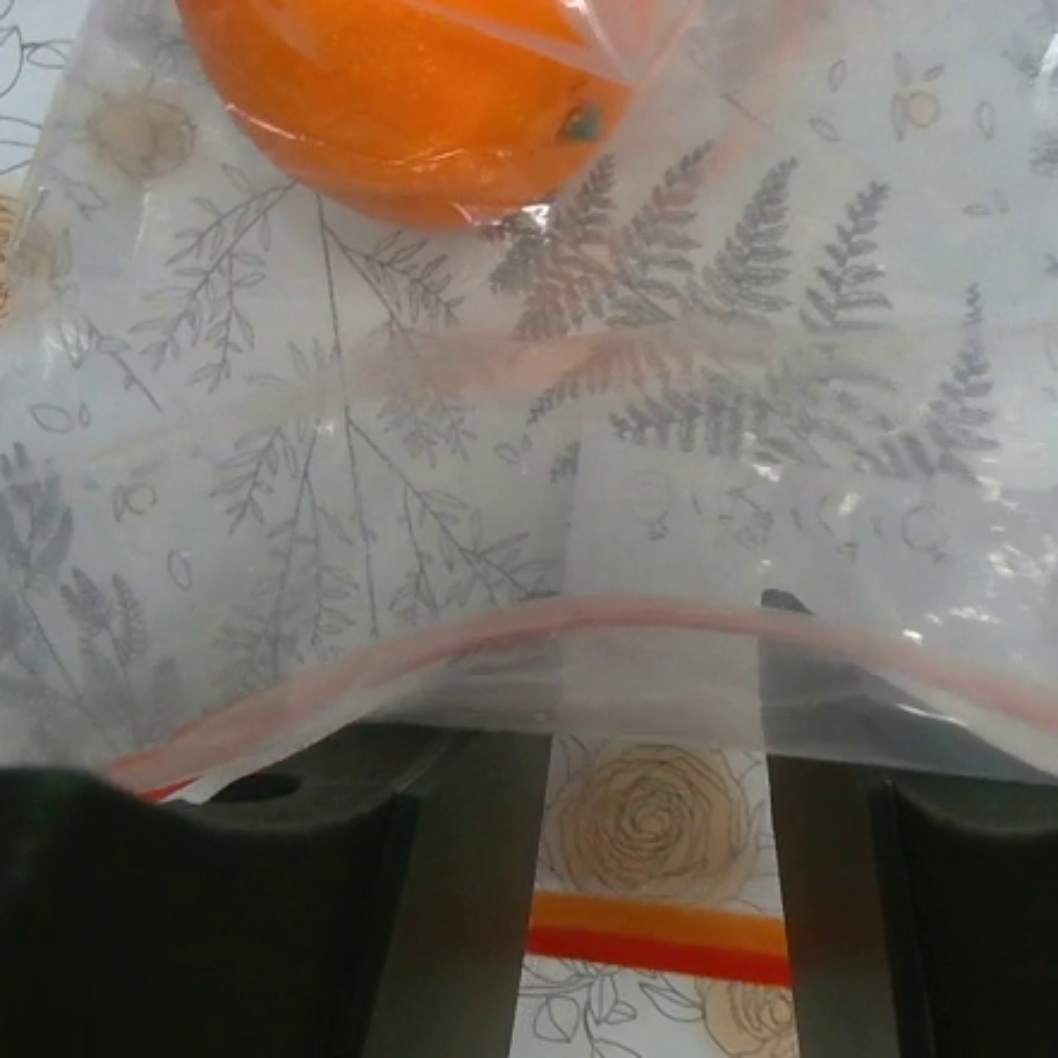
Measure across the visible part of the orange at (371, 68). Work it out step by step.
Actual size ≈ 6.4 cm
Edges: (204, 68), (594, 68)
Size in the image = 594 − 204 = 390 px
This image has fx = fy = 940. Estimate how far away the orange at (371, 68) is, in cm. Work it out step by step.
Distance from the camera = focal length × actual size / size in the image = 940 × 6.4 / 390 = 15.4 cm
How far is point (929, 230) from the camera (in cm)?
19.7
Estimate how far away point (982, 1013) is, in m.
0.054
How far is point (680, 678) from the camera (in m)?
0.184
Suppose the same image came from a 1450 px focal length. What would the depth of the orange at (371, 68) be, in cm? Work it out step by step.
Distance from the camera = focal length × actual size / size in the image = 1450 × 6.4 / 390 = 23.8 cm
